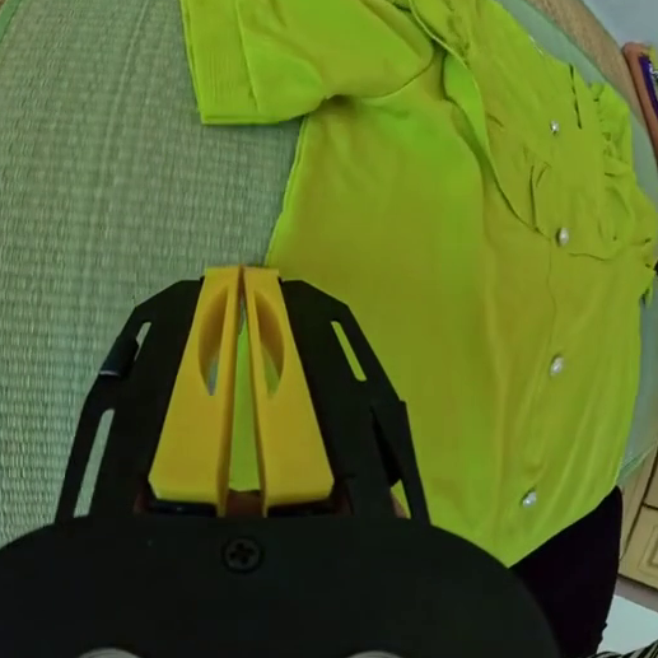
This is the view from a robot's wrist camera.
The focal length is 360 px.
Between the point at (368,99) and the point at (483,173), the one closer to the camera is the point at (368,99).
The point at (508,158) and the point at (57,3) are 39.6 cm apart.
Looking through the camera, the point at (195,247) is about 18.5 cm away.
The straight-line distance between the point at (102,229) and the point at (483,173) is 29.8 cm.
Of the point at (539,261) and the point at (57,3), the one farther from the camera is the point at (539,261).
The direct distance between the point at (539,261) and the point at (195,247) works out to 32.2 cm.
